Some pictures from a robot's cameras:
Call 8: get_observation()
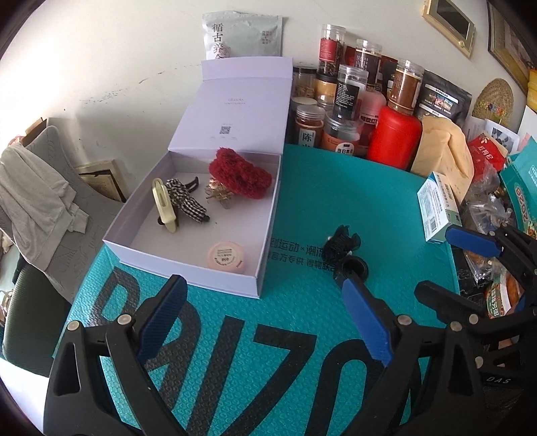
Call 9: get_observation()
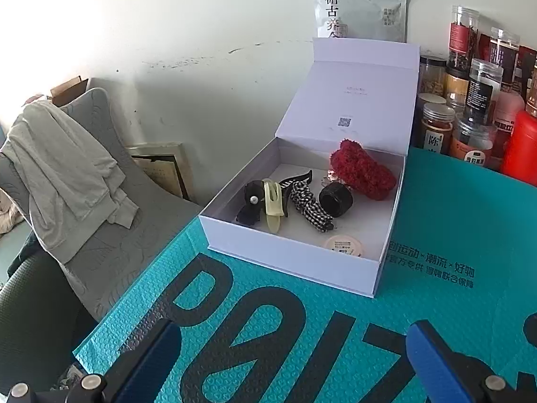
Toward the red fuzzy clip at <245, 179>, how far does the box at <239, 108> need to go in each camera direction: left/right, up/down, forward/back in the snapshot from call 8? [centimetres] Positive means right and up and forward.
(2.4, -17.0, -8.6)
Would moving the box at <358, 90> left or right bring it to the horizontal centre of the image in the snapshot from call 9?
left
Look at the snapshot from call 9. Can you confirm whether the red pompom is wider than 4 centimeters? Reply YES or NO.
YES.
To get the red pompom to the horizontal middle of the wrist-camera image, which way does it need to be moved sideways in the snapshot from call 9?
left
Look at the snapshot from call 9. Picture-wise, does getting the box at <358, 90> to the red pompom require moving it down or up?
down
